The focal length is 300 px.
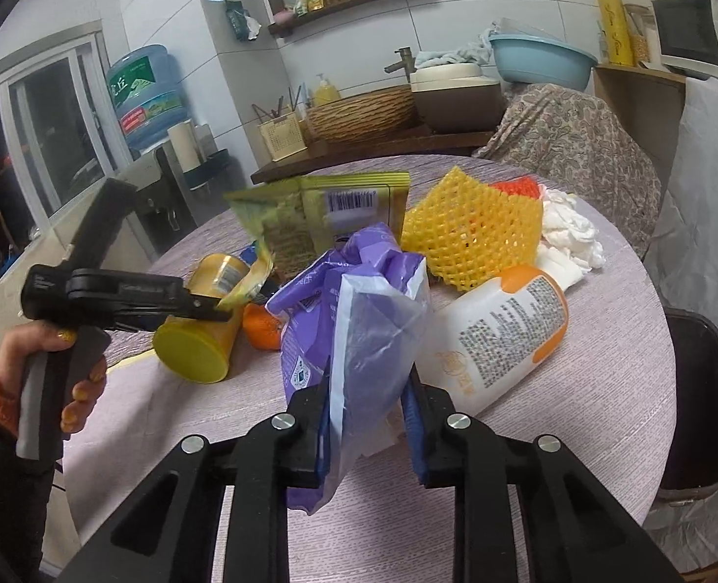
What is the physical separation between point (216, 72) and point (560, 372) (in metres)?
1.21

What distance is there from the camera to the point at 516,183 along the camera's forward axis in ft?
0.79

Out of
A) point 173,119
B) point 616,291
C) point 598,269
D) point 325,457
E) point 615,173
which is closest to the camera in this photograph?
point 325,457

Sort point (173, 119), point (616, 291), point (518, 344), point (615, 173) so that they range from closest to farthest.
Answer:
1. point (518, 344)
2. point (616, 291)
3. point (615, 173)
4. point (173, 119)

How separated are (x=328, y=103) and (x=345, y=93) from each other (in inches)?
14.93

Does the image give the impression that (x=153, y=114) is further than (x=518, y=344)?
Yes

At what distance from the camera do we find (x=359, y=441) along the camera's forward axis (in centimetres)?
9.4

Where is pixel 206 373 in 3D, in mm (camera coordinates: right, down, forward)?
(-130, 70, 227)

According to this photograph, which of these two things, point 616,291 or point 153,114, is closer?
point 616,291

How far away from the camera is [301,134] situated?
1017 mm

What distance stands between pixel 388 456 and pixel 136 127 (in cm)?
119.5

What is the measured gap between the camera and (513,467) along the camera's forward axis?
63mm

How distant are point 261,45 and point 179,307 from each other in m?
1.29

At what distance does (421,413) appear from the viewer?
83mm

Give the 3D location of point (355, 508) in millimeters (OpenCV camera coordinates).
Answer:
(-3, 121, 138)

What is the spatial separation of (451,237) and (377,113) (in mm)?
751

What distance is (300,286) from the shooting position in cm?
13.0

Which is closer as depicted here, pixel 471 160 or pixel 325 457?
pixel 325 457

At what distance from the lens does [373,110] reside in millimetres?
749

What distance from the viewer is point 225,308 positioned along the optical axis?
216 millimetres

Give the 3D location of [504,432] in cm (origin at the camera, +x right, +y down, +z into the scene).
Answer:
(8.4, 8.3, 14.7)

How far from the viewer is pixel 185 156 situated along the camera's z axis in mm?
794

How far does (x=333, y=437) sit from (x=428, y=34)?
4.219ft
